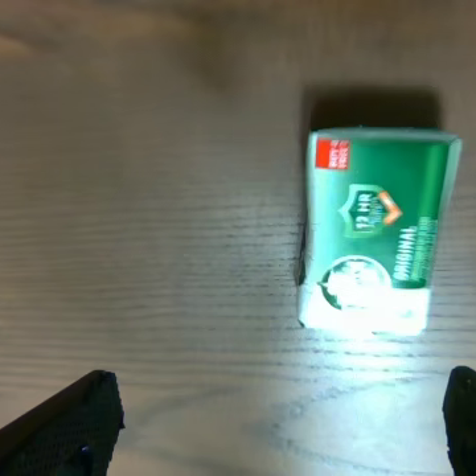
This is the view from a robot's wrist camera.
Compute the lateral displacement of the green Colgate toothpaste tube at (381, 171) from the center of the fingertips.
4.2 cm right.
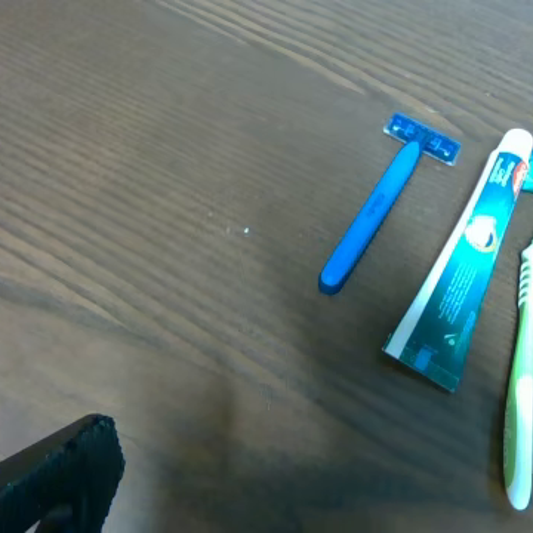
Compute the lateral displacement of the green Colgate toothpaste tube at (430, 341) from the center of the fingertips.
3.9 cm right.
